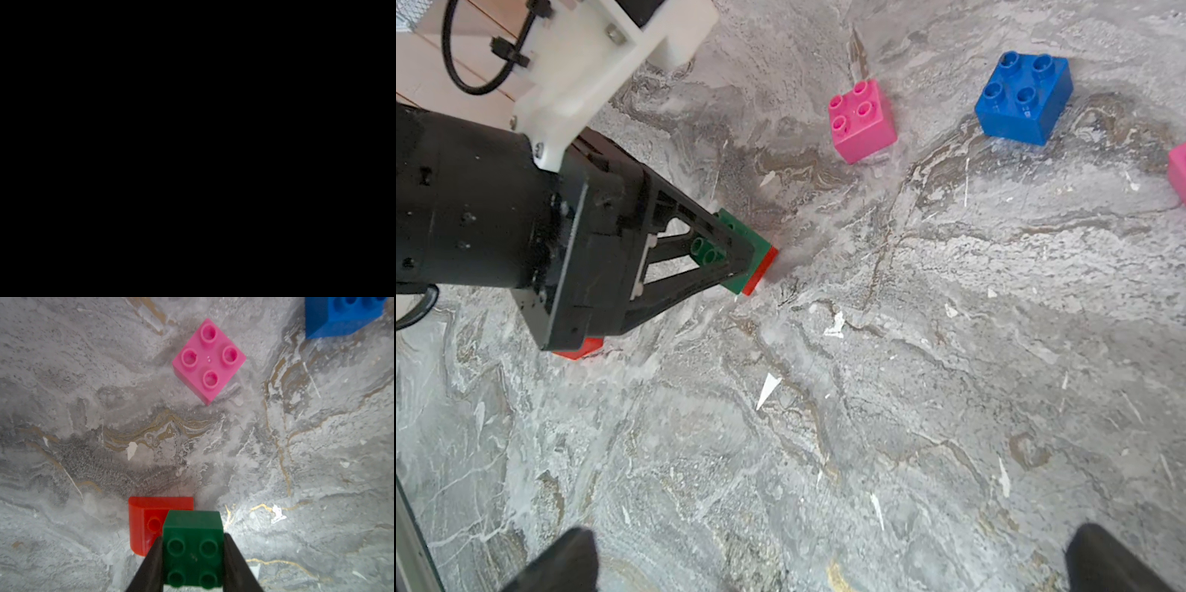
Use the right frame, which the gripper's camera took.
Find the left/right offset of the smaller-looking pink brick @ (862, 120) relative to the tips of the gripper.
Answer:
Right: 0.011 meters
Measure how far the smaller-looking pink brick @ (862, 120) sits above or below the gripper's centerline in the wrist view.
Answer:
Up: 0.034 meters
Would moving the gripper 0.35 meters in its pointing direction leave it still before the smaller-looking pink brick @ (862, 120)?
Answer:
No
